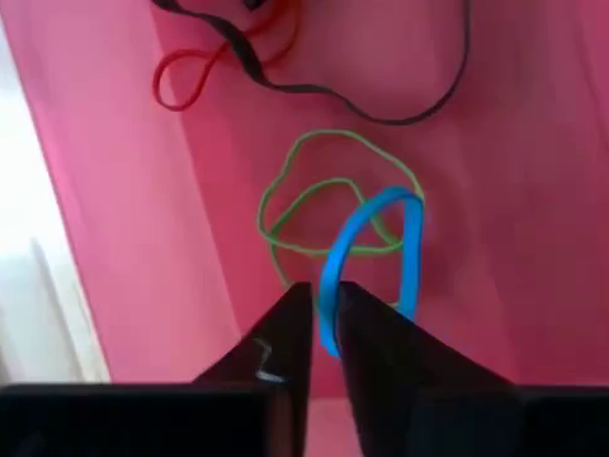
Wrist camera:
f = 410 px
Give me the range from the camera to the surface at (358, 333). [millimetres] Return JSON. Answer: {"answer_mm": 83}
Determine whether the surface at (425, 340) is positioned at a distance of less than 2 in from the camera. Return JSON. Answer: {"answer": false}
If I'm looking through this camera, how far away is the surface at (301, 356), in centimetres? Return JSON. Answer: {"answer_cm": 6.8}
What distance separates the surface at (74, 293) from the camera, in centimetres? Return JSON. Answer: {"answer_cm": 22.9}
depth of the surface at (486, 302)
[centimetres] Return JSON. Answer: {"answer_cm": 15.7}
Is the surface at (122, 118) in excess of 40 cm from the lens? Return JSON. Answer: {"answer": false}
